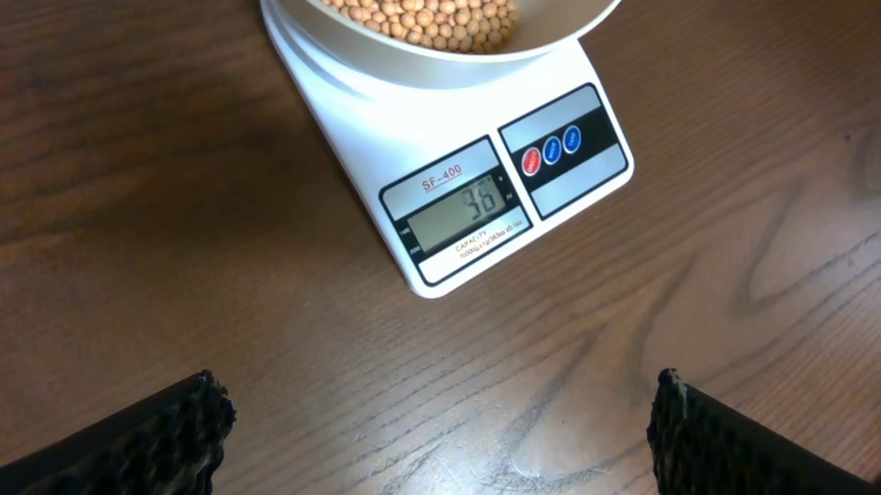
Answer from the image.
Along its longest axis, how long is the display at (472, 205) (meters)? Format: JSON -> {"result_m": 0.050}
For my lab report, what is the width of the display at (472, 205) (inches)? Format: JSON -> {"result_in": 0.7}
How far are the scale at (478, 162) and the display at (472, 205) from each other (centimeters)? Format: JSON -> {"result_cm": 2.2}
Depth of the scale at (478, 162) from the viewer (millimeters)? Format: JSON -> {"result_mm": 232}
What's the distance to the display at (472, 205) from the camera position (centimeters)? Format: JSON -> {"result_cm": 23.1}
